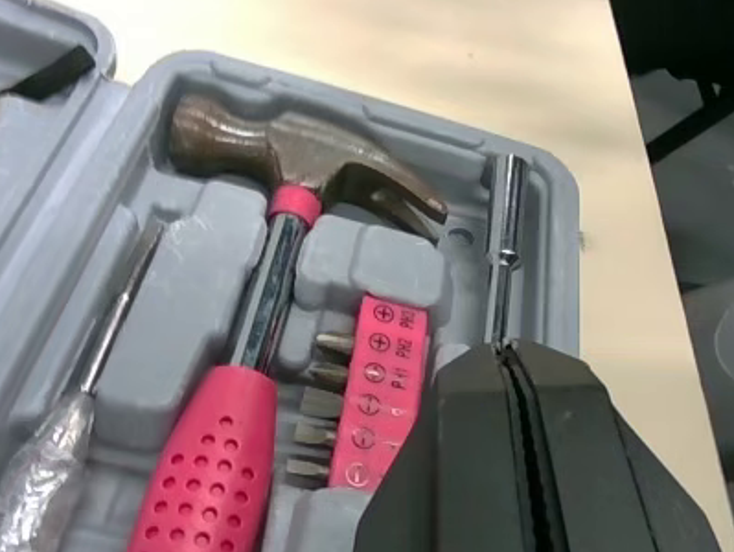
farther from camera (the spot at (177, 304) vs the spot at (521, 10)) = The spot at (521, 10).
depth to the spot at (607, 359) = 18 cm.
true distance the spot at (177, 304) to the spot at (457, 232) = 8 cm.
